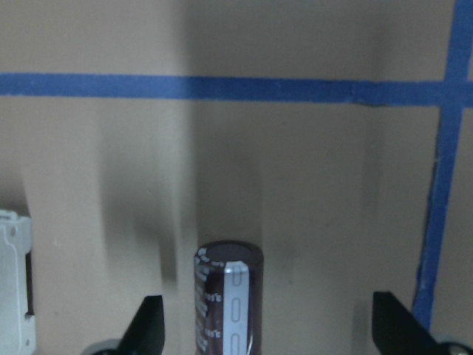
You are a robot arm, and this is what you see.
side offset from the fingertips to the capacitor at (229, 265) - left: 1.6 cm
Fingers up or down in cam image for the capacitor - up
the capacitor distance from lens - 13.7 cm
